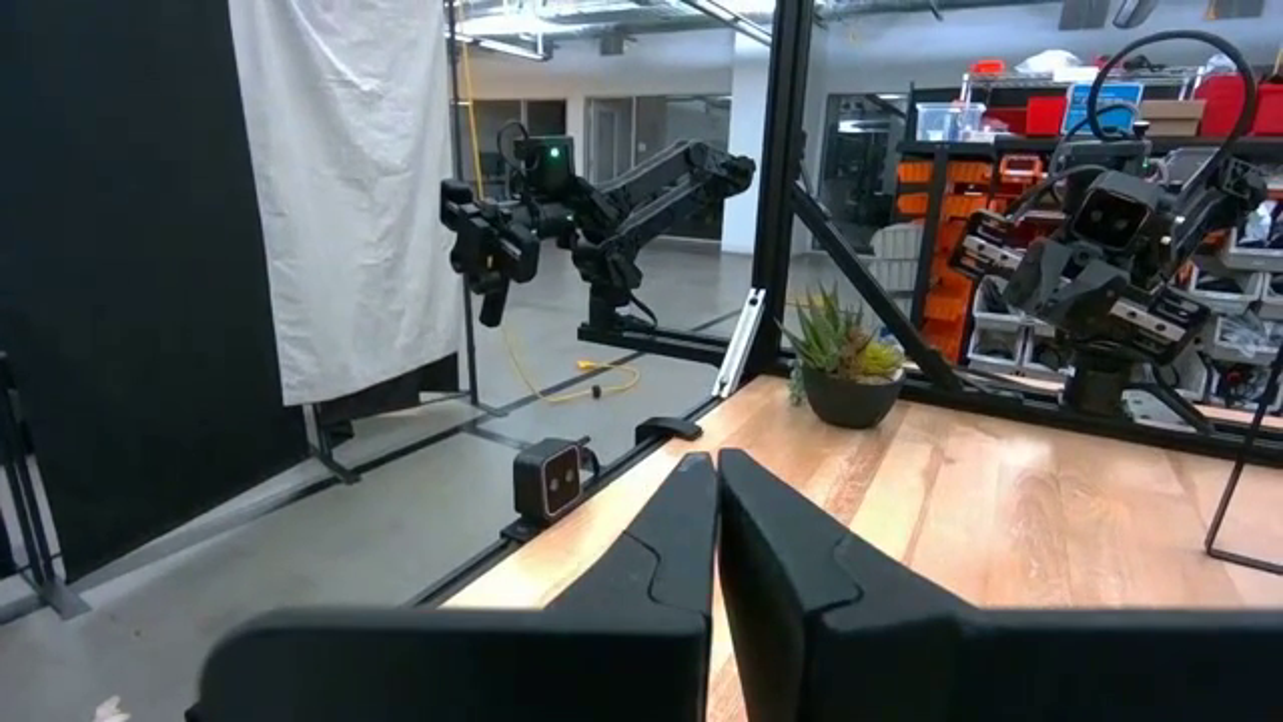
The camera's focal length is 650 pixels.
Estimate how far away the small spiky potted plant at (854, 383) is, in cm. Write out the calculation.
Actual size ≈ 11.5 cm
Endpoints: (800, 329), (885, 414)
Size in pixels = √((885 - 800)² + (414 - 329)²) = 120 px
Depth = focal length × actual size / size in pixels = 650 × 11.5 / 120 = 62.3 cm
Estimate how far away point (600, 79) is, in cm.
426.2
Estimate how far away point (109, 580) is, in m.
1.563
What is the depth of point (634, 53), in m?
4.178
